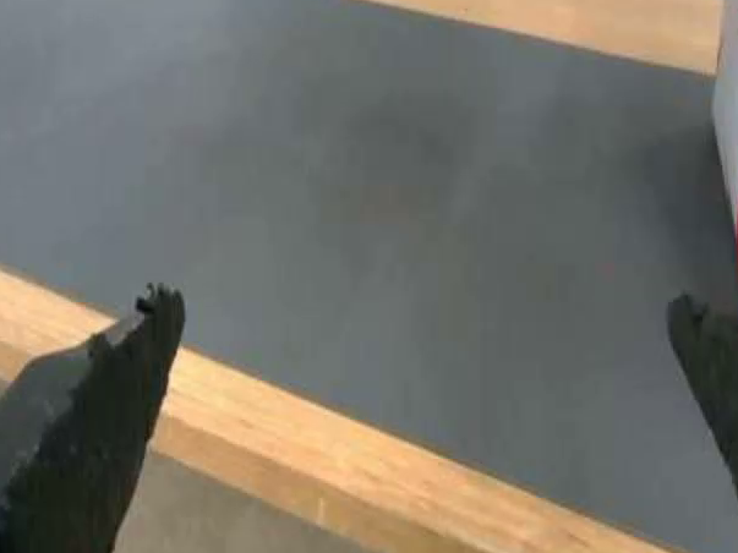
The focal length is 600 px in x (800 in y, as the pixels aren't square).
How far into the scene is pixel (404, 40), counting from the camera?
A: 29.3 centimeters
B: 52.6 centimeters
B

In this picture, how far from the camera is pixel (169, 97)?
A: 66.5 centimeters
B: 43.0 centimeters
B

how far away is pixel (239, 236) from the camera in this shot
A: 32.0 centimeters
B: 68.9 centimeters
A

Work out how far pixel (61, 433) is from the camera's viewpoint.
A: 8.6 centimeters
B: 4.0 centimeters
A

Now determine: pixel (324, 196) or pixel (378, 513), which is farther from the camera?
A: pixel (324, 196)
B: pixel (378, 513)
A

